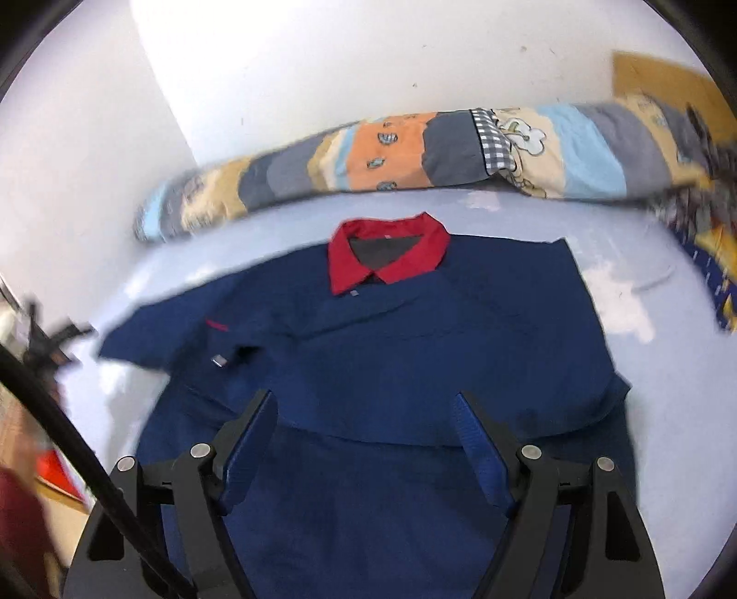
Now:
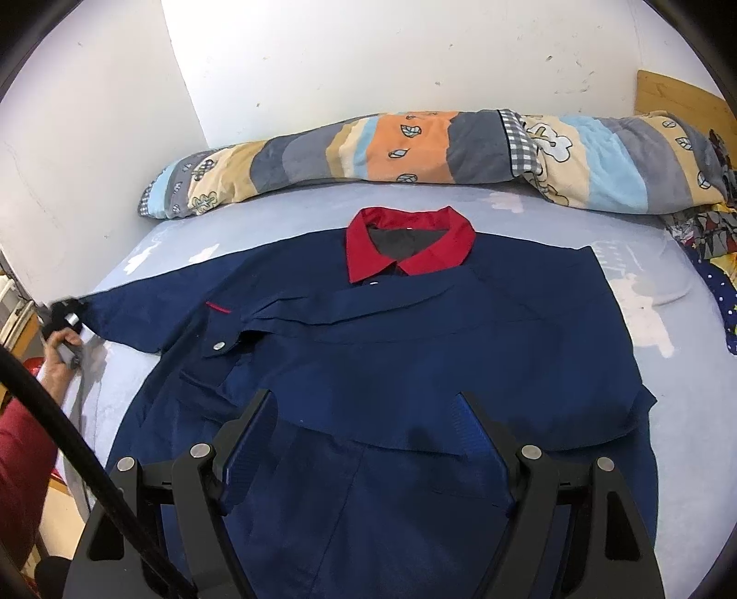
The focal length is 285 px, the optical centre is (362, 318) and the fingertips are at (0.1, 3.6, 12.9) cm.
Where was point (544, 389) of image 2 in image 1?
[517, 382]
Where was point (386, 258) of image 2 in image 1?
[366, 268]
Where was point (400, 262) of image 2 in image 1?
[378, 271]
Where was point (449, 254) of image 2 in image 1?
[424, 260]
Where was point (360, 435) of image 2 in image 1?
[351, 433]
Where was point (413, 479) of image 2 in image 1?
[404, 472]
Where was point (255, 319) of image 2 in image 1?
[248, 334]
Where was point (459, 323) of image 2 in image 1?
[433, 325]
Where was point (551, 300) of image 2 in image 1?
[523, 296]
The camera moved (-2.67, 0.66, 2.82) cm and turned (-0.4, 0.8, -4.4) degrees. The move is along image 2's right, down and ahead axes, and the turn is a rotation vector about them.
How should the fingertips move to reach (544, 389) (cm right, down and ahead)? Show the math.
In image 1: (517, 382)
Lens distortion: too large to triangulate
Depth by eye ≈ 20.7 cm
Right of the camera ≈ 16.0 cm
Down from the camera ≈ 6.2 cm
Offset = (right, down, depth) - fingertips = (16.0, 6.2, 20.7) - (0.1, 3.6, 12.9) = (15.9, 2.6, 7.8) cm
Between the fingers? no
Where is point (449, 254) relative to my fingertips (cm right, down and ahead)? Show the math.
In image 1: (424, 260)
Lens distortion: too large to triangulate
Depth by eye ≈ 33.8 cm
Right of the camera ≈ 10.9 cm
Down from the camera ≈ -8.0 cm
Offset = (right, down, depth) - fingertips = (10.9, -8.0, 33.8) - (0.1, 3.6, 12.9) = (10.8, -11.6, 20.9) cm
Between the fingers? no
